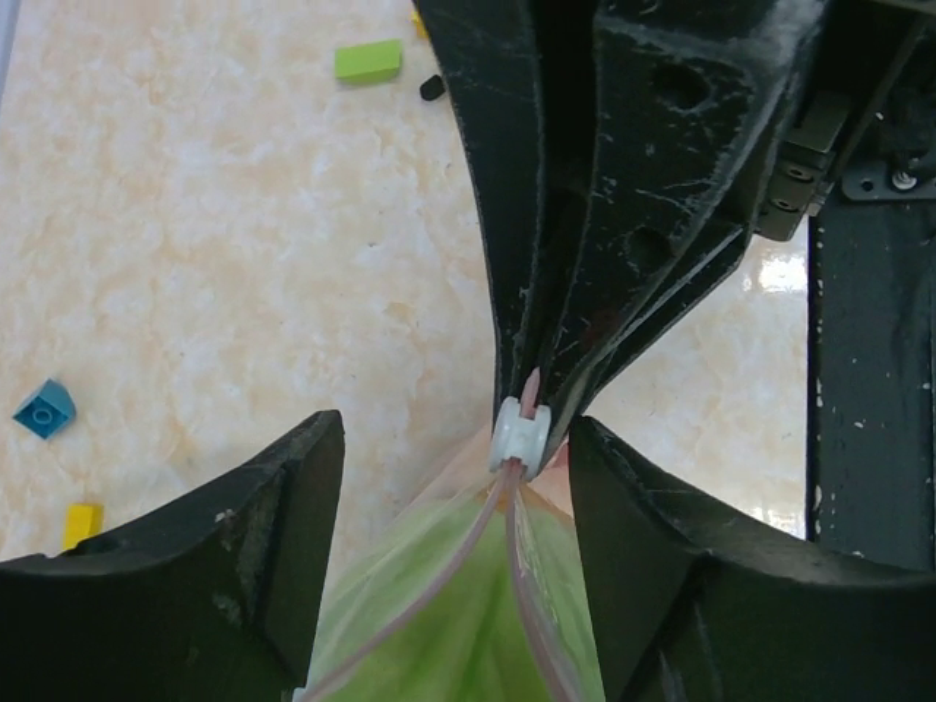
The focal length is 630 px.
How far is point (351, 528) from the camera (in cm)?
45.6
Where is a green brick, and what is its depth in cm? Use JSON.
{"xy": [369, 62], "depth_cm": 49.3}
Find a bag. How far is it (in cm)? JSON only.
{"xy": [455, 617], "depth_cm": 14.5}
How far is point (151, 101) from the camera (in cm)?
56.1
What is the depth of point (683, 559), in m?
0.072
